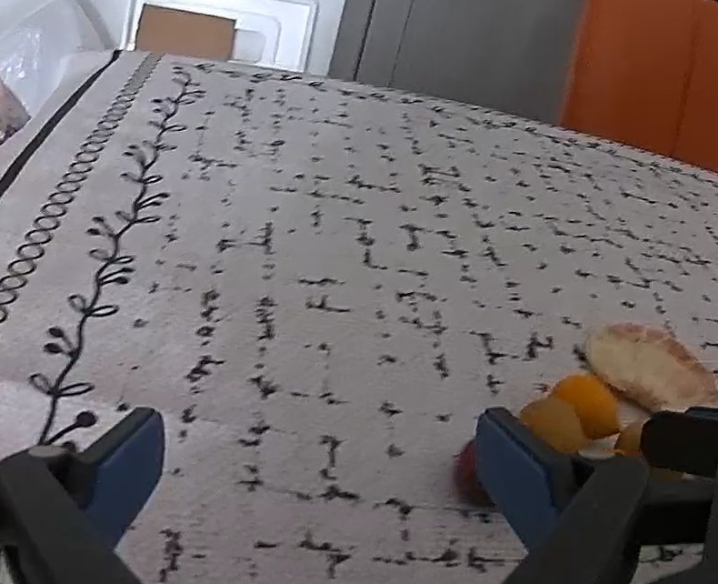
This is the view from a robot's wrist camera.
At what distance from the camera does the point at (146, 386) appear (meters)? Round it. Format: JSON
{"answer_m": 0.21}

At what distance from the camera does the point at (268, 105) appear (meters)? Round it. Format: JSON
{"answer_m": 0.43}

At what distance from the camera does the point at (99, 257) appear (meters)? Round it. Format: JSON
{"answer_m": 0.26}

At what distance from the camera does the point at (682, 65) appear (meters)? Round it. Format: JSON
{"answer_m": 0.81}

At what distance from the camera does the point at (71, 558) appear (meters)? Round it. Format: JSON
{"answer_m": 0.07}

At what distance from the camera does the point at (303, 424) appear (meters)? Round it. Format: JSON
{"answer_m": 0.22}

